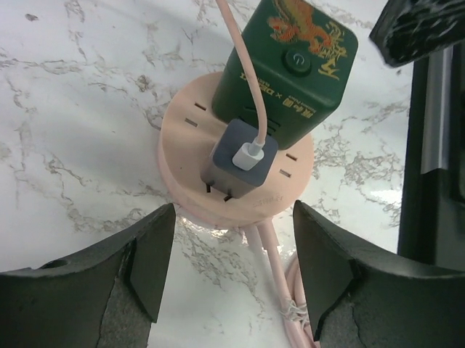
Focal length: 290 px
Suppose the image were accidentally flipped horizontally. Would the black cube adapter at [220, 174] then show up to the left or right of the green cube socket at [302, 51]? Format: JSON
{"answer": "right"}
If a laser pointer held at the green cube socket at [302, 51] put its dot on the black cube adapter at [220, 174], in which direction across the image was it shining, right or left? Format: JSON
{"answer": "left"}
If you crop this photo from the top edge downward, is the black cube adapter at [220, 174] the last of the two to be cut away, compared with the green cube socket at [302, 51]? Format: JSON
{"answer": "yes"}
